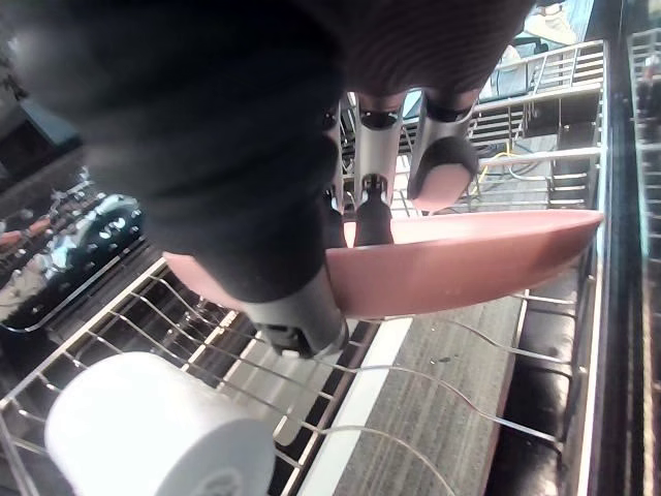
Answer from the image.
Prompt: I want to know how far the spot at pixel (150, 189) is from the bowl @ (465, 270). Reply in plain English.
Response: approx 7.0 cm

Prompt: I want to know how far the spot at pixel (241, 229) is from the spot at pixel (386, 285). Reply in plain English.
Response: approx 4.0 cm

Prompt: I want to know how far the spot at pixel (396, 89) is from the spot at pixel (324, 265). Reply in plain English.
Response: approx 4.6 cm

Prompt: I want to know how far the spot at pixel (467, 256) is from the spot at pixel (490, 69). Reply in plain English.
Response: approx 4.3 cm

Prompt: How far off is the bowl @ (465, 270) from whoever took this picture? Reply in plain English.
Response: Close to 7.7 cm.

